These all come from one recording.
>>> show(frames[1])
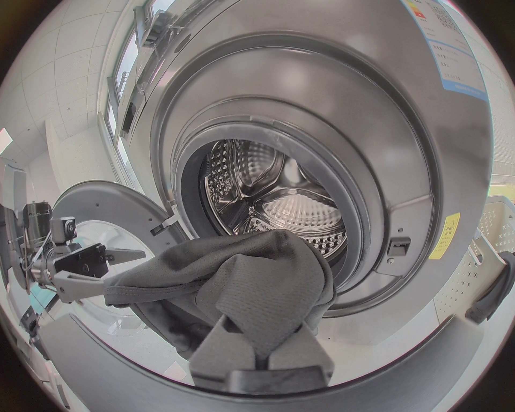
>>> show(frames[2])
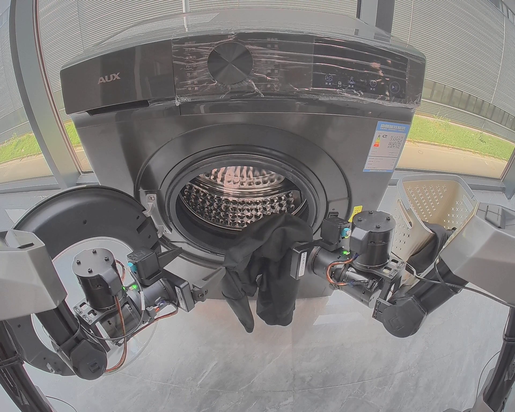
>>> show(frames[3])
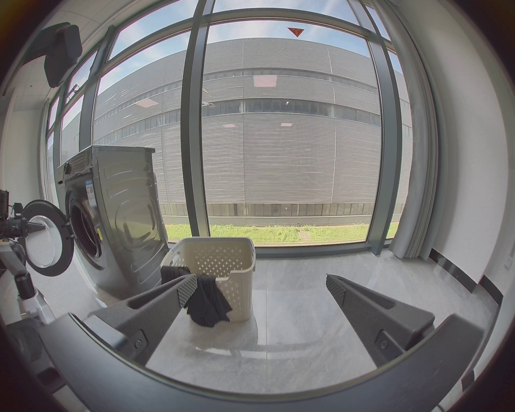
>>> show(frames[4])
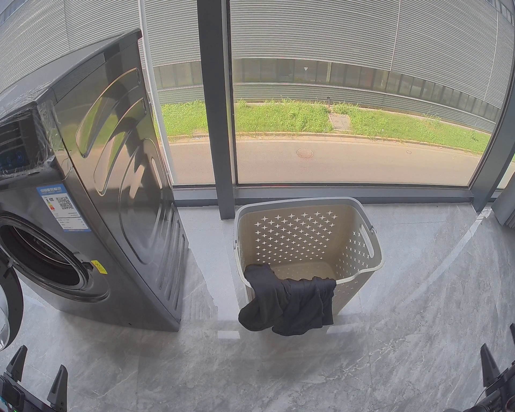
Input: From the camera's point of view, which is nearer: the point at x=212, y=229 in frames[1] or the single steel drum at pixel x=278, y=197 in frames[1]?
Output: the point at x=212, y=229 in frames[1]
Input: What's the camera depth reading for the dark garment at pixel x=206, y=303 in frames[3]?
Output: ~43.0 cm
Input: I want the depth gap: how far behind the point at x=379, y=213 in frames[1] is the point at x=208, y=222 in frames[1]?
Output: ~22.7 cm
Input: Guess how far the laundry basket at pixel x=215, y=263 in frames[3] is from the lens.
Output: ~72.6 cm
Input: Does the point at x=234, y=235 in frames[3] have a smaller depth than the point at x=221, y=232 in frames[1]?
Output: nope
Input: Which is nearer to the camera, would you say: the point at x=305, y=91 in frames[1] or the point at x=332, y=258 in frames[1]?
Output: the point at x=305, y=91 in frames[1]
